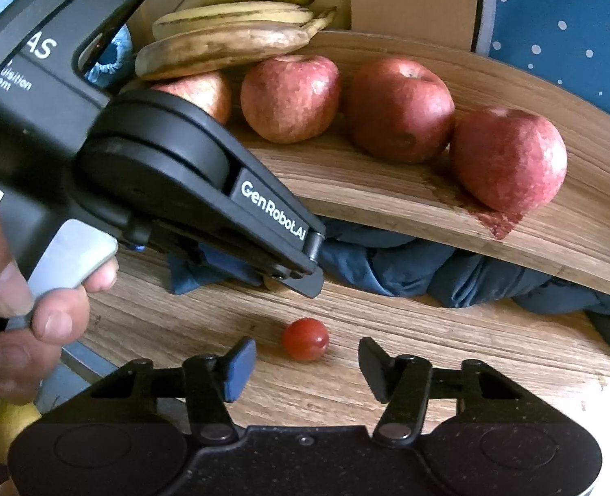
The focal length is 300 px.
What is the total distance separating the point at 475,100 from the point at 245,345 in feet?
0.700

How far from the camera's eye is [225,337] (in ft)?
0.592

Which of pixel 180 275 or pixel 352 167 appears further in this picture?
pixel 180 275

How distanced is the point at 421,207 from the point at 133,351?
201 millimetres

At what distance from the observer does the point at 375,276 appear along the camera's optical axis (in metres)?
0.193

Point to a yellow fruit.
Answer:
(5,429)

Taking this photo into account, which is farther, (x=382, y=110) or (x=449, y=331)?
(x=449, y=331)

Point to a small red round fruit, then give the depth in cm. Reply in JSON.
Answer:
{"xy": [305, 339], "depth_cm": 15.9}

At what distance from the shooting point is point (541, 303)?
165 mm

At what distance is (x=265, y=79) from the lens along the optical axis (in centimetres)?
15.7

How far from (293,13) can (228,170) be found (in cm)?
16.6

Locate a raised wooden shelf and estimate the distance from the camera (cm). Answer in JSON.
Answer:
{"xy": [363, 189], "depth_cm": 16.3}

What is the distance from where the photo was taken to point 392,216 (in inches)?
5.97

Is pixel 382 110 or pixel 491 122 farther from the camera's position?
pixel 382 110

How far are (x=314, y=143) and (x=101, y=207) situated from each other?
0.482ft

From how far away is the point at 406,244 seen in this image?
17.7cm

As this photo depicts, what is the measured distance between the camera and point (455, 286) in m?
0.175

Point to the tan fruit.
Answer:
[270, 283]

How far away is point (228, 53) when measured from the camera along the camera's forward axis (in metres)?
0.142

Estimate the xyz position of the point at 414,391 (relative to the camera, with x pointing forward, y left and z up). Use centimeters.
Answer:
(7.1, -2.9, -3.8)

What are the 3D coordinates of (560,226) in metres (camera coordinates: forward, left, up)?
(0.141, -0.162, 0.018)
